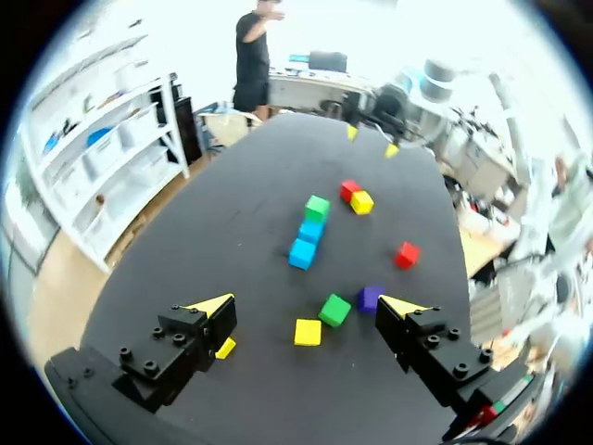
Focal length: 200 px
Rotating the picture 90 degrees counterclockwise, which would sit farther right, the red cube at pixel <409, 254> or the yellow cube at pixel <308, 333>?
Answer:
the yellow cube
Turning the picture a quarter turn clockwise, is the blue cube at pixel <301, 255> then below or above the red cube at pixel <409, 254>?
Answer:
above
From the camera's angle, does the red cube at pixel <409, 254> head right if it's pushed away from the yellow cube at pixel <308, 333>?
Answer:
yes
